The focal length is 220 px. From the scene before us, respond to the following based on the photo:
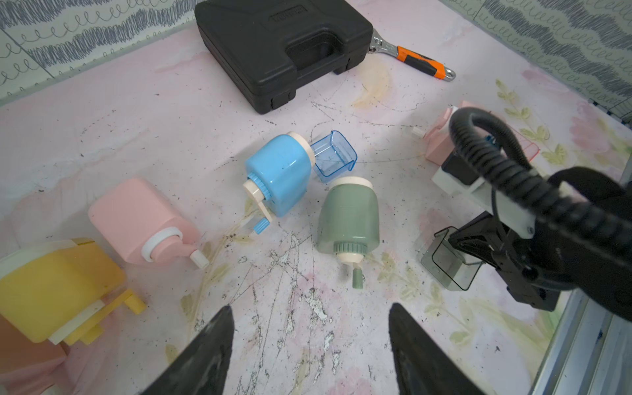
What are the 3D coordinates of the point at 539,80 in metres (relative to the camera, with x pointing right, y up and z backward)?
(0.463, 0.212, -0.449)

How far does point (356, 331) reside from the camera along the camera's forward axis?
0.251 m

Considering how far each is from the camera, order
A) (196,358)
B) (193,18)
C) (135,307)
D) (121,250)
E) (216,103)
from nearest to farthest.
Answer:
(196,358), (121,250), (135,307), (216,103), (193,18)

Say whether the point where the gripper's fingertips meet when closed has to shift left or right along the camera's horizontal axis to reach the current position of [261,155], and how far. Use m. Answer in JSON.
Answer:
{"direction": "left", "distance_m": 0.052}

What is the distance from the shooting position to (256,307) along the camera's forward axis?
0.251 meters

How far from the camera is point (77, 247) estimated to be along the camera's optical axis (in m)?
0.208

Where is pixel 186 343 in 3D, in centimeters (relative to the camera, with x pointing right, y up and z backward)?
(-13.1, -14.9, -23.2)

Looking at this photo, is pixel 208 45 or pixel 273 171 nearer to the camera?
pixel 273 171

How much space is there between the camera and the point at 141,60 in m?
0.370

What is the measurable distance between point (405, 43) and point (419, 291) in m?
0.443

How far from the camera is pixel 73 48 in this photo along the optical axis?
0.353 meters

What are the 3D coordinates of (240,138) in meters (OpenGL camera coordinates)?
(-0.107, 0.075, -0.332)

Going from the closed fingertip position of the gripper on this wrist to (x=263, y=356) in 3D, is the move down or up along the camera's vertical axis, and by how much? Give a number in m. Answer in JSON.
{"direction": "down", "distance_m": 0.113}

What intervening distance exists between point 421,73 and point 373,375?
46.2cm

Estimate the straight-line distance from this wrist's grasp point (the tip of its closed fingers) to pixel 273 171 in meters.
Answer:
0.150

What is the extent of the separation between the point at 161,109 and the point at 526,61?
711mm

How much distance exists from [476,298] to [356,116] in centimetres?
29.2

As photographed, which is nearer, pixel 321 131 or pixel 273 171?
pixel 273 171

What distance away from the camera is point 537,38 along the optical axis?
502mm

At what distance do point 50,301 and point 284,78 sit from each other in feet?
1.036

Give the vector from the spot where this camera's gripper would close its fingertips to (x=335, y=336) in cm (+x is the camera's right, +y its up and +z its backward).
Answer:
(2.7, -10.1, -15.2)

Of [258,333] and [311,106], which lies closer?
[258,333]

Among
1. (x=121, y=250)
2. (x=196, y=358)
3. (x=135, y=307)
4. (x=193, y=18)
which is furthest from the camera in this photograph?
(x=193, y=18)

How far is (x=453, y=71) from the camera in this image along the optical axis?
422 millimetres

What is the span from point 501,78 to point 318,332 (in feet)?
1.802

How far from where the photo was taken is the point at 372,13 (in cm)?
48.2

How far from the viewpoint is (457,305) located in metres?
0.272
